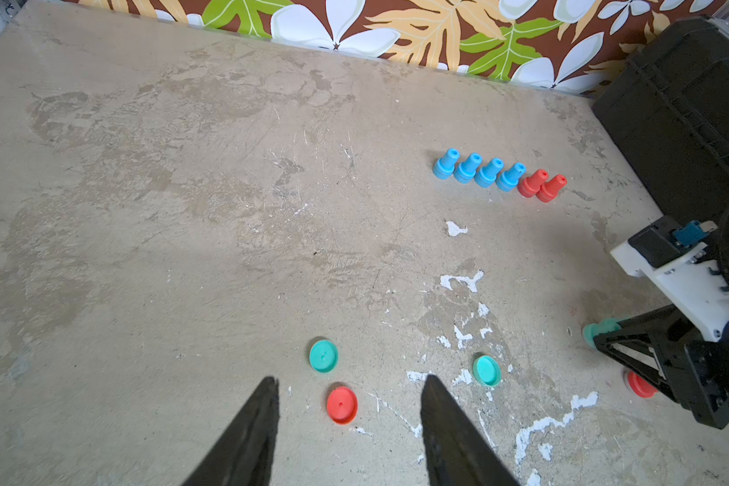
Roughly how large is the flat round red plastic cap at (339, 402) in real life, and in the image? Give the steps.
Physical span ≈ 2.8 cm
Edge pixels: (330, 393), (354, 417)
Span in the image = √((354 − 330)² + (417 − 393)²) = 34 px
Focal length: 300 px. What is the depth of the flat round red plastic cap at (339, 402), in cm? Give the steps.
Depth = focal length × physical span ÷ span in the image = 300 × 2.8 ÷ 34 = 24.7 cm
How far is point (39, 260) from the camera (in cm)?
25.6
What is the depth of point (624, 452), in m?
0.30
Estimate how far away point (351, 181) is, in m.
0.38
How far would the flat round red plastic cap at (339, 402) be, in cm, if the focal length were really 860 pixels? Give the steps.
Depth = focal length × physical span ÷ span in the image = 860 × 2.8 ÷ 34 = 70.8 cm
